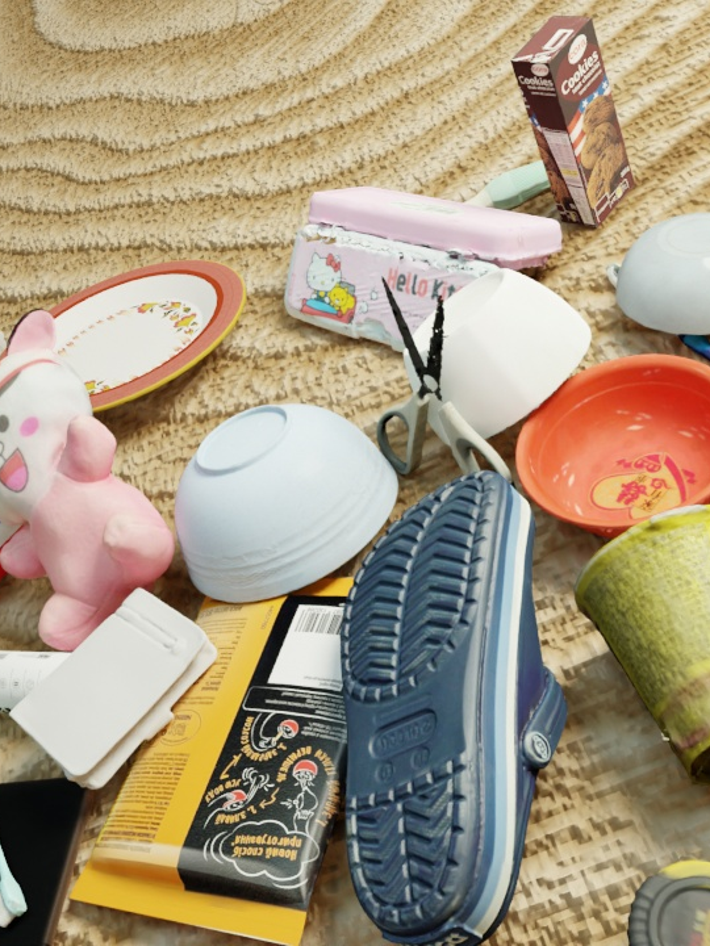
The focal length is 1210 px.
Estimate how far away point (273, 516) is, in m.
0.737
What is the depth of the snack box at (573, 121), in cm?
85.5
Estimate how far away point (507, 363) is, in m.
0.732
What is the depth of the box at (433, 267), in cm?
90.4
